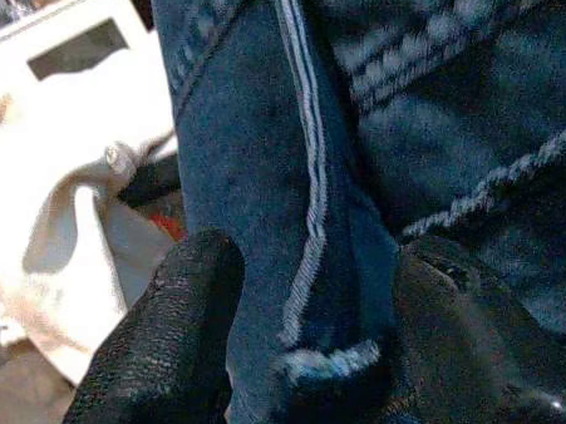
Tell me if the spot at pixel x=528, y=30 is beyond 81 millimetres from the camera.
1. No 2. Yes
2.
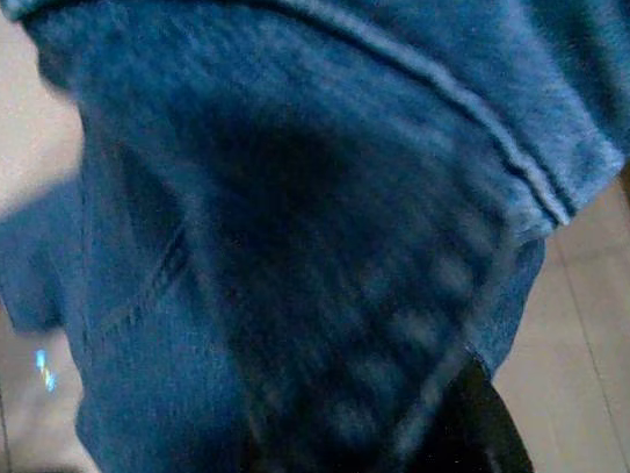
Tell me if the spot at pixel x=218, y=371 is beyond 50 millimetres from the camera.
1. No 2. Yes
2.
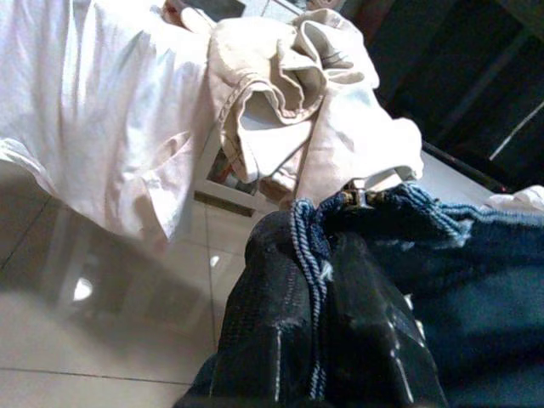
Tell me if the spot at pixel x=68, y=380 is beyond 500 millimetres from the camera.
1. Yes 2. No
1.
